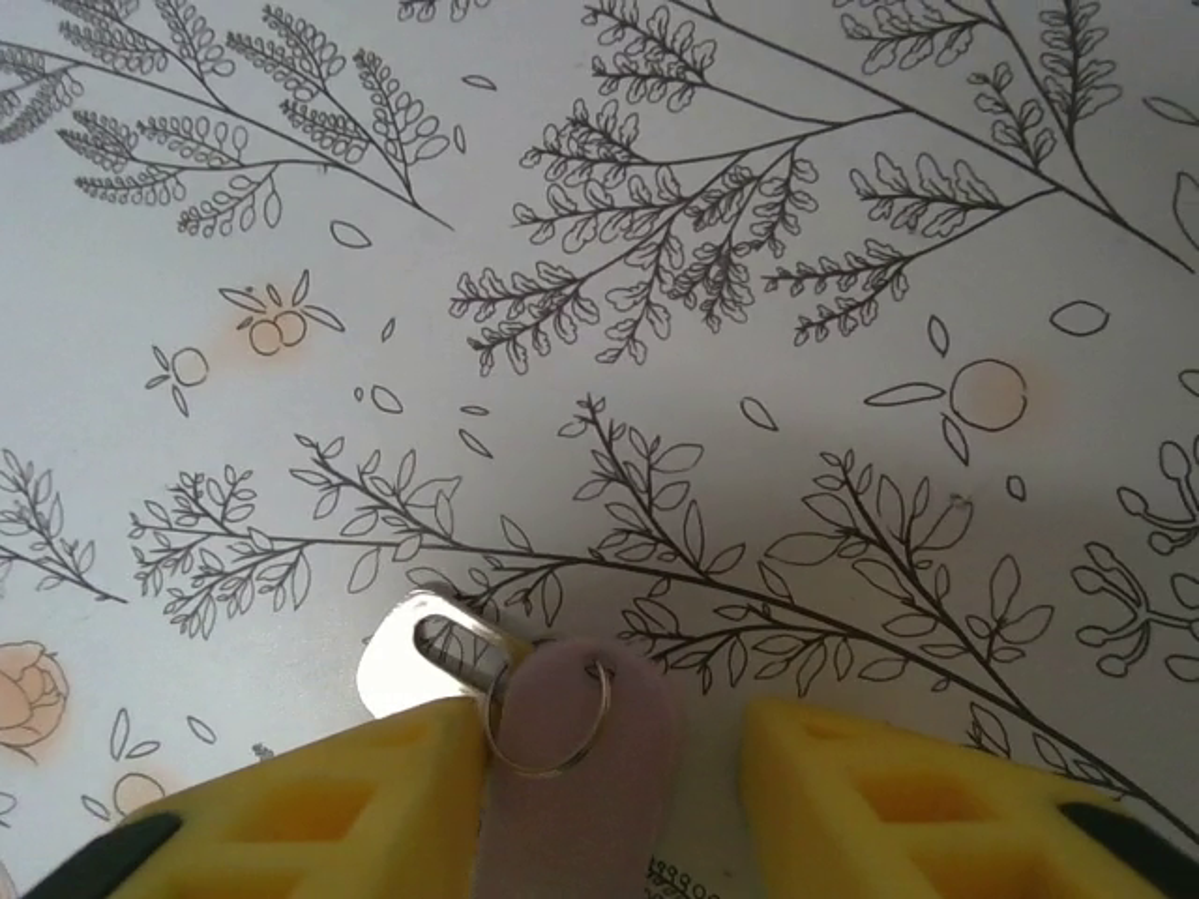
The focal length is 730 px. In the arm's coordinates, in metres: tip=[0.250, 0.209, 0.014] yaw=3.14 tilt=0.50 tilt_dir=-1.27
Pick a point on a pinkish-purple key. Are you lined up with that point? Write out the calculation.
Pinkish-purple key: pixel (572, 834)
Spot straight below the gripper: (616, 722)
Error right in the image ≈ -0.006 m
Error up in the image ≈ -0.016 m
Image right, in the arm's axes = (cos(yaw), sin(yaw)) = (cos(3.14), sin(3.14)) = (-1.000, 0.002)
Image up, in the arm's axes = (-sin(yaw), cos(yaw)) = (-0.002, -1.000)
Move = error right × image right + error up × image up = -0.006 × (-1.000, 0.002) + (-0.016) × (-0.002, -1.000) = (0.006, 0.016) m
Goal = tip + move = (0.250, 0.209) + (0.006, 0.016) = (0.256, 0.225) m
Length of the move = √(0.006² + 0.016²) = 0.017 m
Lined up (within 0.02 m)? 0.017 < 0.02, so yes
